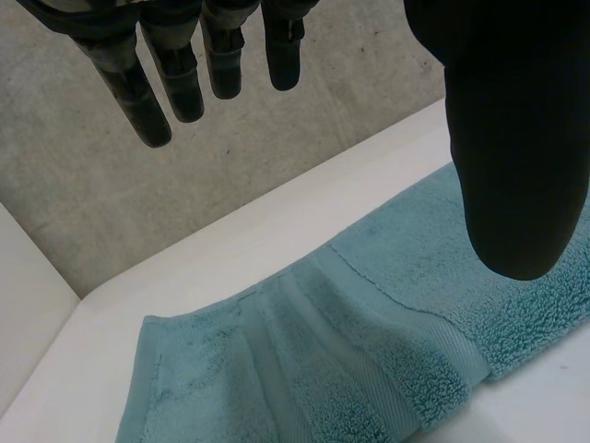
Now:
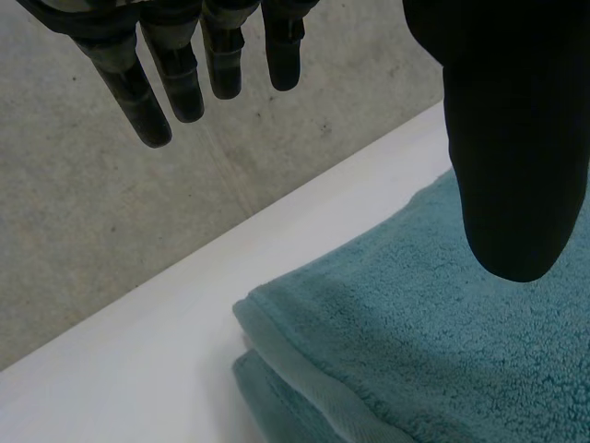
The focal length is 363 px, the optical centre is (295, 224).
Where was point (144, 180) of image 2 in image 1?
[256, 109]
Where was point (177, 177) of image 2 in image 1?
[284, 108]
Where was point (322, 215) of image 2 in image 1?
[422, 147]
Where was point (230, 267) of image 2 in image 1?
[333, 189]
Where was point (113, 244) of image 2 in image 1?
[227, 165]
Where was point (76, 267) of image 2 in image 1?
[197, 182]
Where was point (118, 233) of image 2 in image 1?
[232, 155]
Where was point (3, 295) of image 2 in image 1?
[143, 201]
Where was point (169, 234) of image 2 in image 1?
[273, 160]
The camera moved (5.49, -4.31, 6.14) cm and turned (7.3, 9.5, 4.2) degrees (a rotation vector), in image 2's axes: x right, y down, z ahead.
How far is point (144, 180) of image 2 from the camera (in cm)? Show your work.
Match in image 1: (256, 109)
Lens distortion: small
Without the rotation = (256, 109) rotated by (-7.3, -9.5, -4.2) degrees = (189, 161)
Shift in x = 189 - 144 = 45 px
Pixels from centre = 189 - 295 = -106 px
Depth = (focal length * move right - pixels from centre * move ahead) / shift = (363 * 5.49 - (-106) * 6.14) / 45 = (1992.87 - (-650.84)) / 45 = 2643.71 / 45 = 58.7 cm
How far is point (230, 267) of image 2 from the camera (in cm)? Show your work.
Match in image 1: (333, 189)
Lens distortion: small
Without the rotation = (333, 189) rotated by (-7.3, -9.5, -4.2) degrees = (272, 235)
Shift in x = 272 - 230 = 42 px
Pixels from centre = 272 - 295 = -23 px
Depth = (focal length * move right - pixels from centre * move ahead) / shift = (363 * 5.49 - (-23) * 6.14) / 42 = (1992.87 - (-141.22)) / 42 = 2134.09 / 42 = 50.8 cm
